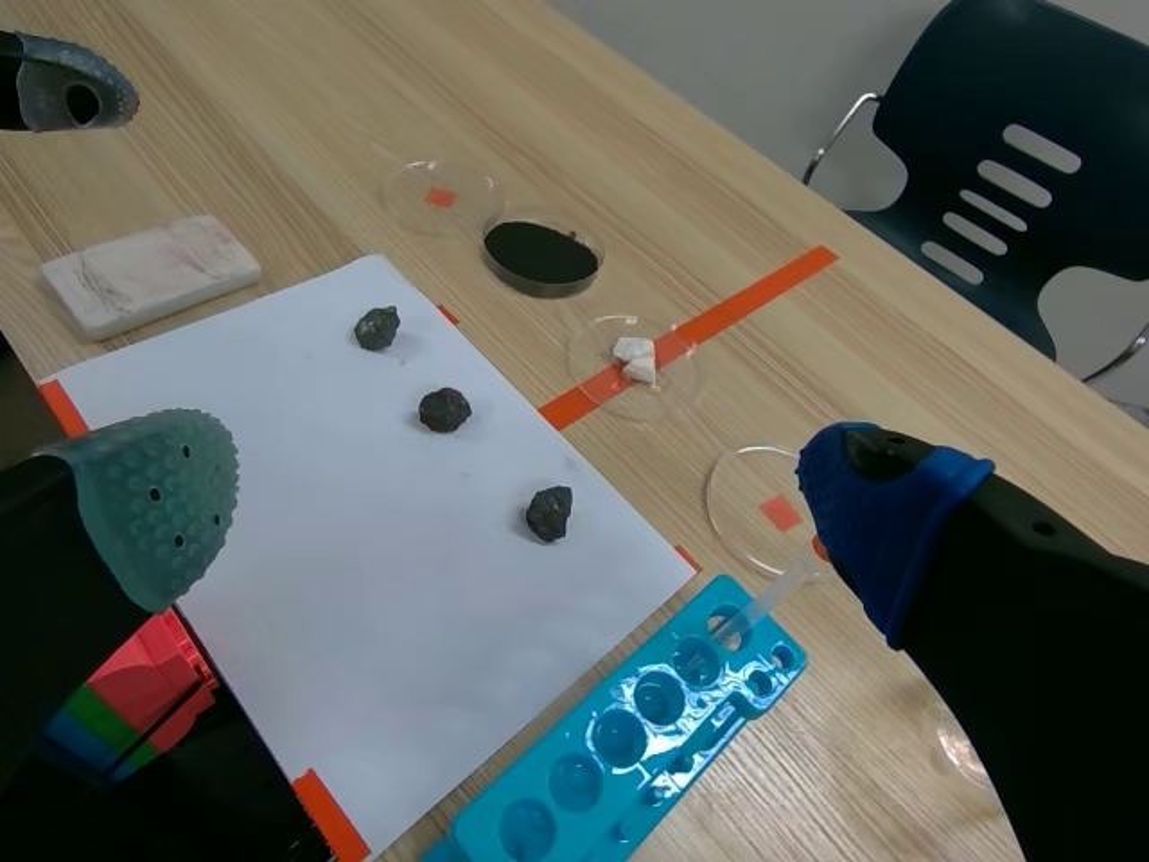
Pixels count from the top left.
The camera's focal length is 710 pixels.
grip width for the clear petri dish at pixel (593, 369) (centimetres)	8.9
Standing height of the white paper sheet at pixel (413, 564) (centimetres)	1.7
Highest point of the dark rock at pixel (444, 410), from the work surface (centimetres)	2.1
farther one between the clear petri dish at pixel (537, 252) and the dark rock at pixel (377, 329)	clear petri dish
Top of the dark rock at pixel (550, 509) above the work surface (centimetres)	1.9
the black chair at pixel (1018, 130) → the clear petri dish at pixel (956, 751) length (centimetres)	97.2
